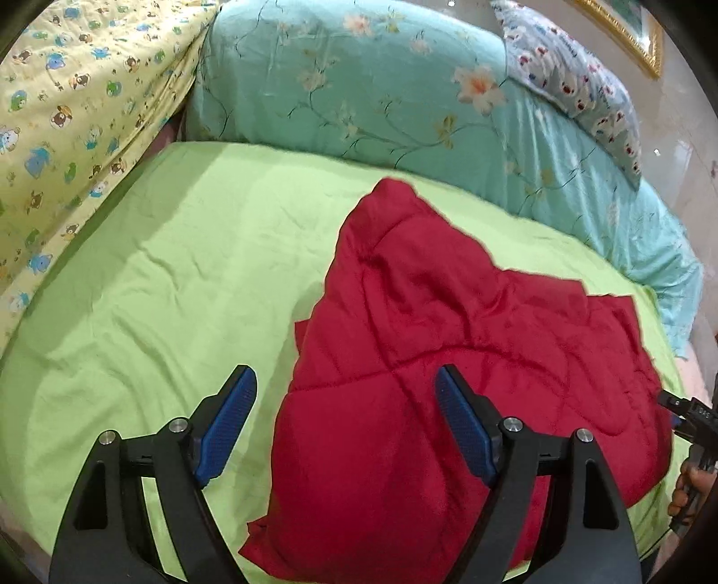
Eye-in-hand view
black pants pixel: No black pants in view
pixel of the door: No door in view
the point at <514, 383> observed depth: 155mm
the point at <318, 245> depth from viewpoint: 351mm
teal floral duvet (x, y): <382, 90>
